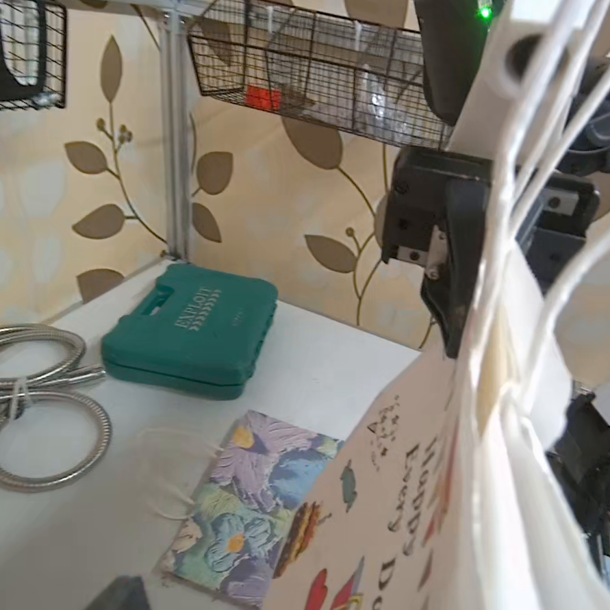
To move the green tool case near [185, 341] toward the middle of the image, do I slide it right or left?
Right
Which side of the photo is the green tool case near [185, 341] not on, right or left?
Right
